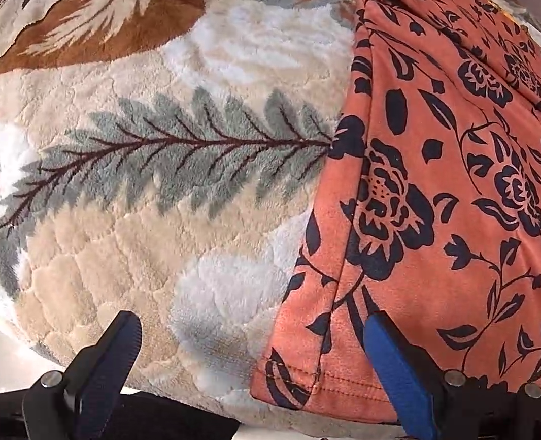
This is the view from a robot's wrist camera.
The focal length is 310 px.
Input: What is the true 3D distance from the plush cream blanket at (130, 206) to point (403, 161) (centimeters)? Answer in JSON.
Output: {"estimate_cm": 14.1}
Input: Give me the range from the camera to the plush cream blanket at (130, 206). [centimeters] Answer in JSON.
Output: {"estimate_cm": 13.5}
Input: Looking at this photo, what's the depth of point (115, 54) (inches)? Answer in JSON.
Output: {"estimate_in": 6.1}
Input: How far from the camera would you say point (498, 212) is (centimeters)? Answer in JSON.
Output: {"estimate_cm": 16.7}
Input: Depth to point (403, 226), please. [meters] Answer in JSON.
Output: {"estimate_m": 0.147}
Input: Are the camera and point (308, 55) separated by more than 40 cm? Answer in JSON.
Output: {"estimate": false}
